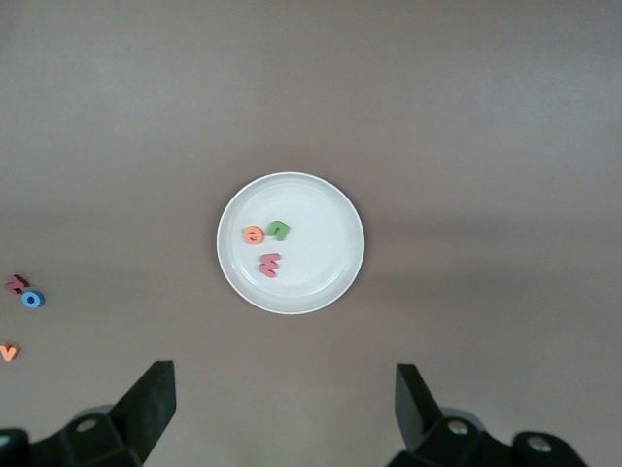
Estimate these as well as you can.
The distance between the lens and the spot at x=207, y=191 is 512 mm.
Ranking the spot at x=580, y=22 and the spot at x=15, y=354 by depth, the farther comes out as the spot at x=15, y=354.
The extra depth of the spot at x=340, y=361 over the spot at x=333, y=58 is 101 mm.
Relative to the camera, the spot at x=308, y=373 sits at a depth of 579 mm.
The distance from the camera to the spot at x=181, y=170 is 504 mm.
